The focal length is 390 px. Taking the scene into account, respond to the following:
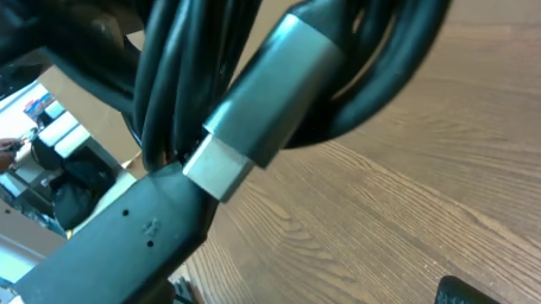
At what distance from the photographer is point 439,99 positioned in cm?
65.7

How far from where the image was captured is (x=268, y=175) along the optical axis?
78.1 centimetres

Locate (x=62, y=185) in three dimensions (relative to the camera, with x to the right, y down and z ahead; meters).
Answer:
(-1.911, 0.312, 3.548)

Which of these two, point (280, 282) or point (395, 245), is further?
point (280, 282)

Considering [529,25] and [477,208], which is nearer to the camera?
[477,208]

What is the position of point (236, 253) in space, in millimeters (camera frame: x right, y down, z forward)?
(-59, 174, 660)

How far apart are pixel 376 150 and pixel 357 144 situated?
0.048 metres

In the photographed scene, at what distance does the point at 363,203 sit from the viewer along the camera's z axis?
57.8 centimetres

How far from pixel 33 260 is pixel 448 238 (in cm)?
46.0

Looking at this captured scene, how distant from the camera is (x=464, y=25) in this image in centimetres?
78.1

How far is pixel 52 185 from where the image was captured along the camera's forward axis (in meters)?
3.542

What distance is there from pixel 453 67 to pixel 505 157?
0.849 feet

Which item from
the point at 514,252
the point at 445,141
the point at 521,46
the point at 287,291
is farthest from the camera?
the point at 521,46

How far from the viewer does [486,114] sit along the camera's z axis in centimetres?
57.0

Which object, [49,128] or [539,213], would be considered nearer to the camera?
[539,213]

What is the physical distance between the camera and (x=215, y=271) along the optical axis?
2.147 feet

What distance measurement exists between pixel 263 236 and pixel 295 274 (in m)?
0.115

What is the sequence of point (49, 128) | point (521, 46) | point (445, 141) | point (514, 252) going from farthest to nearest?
point (49, 128)
point (521, 46)
point (445, 141)
point (514, 252)

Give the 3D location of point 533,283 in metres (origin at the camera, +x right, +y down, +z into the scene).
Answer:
(0.259, 0.130, 0.374)

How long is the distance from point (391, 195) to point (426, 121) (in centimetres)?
15.9

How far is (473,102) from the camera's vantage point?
1.979 feet

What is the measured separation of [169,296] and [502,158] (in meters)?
0.462

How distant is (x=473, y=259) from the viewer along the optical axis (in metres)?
0.424
